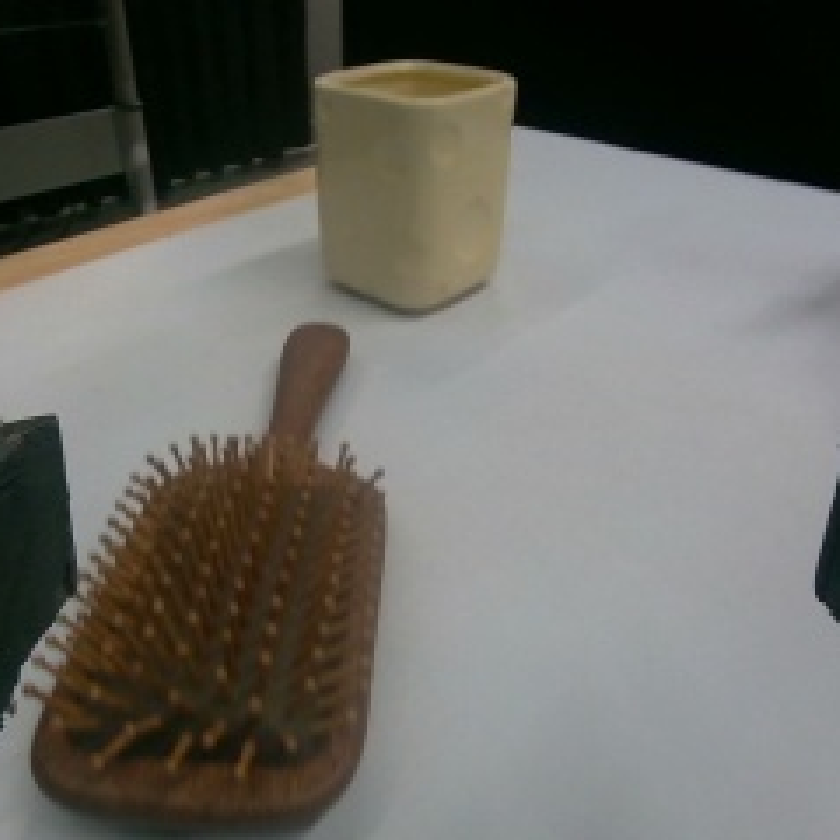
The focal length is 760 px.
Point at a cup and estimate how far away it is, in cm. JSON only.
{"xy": [414, 113], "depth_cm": 34.4}
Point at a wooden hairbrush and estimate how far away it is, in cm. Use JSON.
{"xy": [208, 698], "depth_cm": 18.1}
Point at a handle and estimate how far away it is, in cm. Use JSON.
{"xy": [316, 351], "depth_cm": 33.9}
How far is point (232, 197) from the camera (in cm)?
62.4
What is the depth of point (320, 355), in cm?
33.8
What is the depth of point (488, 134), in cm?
37.4
